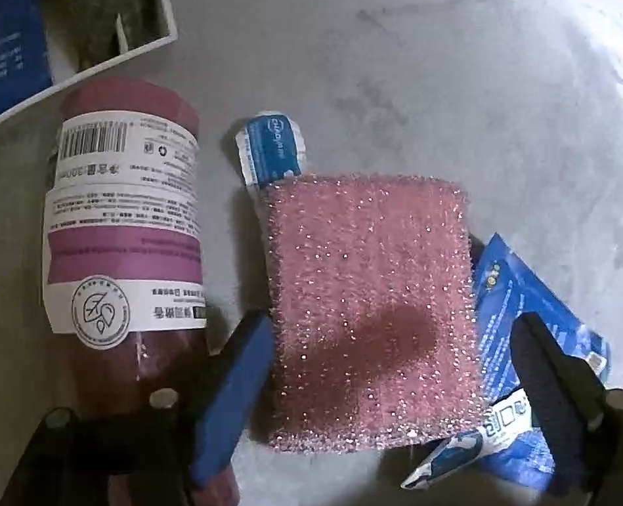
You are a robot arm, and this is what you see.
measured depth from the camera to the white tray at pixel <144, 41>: 13.6 centimetres
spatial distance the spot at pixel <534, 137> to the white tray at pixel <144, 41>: 21.0 centimetres
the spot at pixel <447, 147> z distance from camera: 18.3 centimetres
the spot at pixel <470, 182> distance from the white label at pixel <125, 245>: 15.5 centimetres
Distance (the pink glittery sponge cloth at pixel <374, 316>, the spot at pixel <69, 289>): 9.5 centimetres
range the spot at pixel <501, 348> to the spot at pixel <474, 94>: 13.7 centimetres
